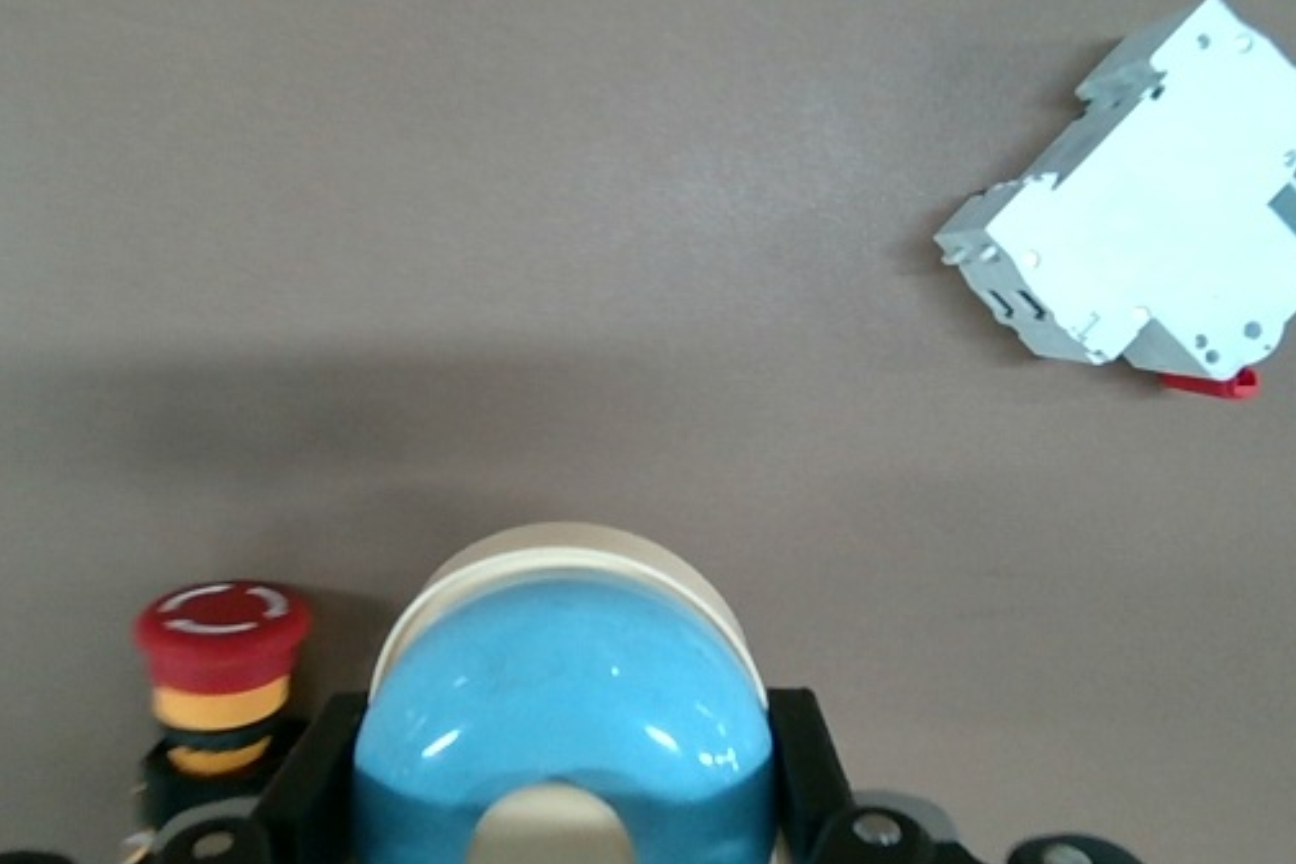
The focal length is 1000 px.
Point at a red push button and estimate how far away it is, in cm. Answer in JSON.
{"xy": [222, 636], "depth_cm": 22.3}
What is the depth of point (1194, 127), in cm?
21.9
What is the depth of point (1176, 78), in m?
0.218
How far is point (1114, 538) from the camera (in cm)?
26.1
